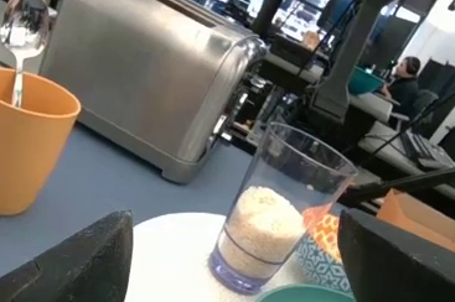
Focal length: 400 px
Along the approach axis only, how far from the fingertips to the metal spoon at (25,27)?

around 25.0 cm

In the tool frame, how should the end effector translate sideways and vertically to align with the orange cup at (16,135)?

left 14.6 cm, down 2.7 cm

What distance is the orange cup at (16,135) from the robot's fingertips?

around 24.1 cm

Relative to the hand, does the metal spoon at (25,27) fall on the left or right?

left

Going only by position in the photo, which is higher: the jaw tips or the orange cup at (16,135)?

the orange cup at (16,135)

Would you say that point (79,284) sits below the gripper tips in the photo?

yes

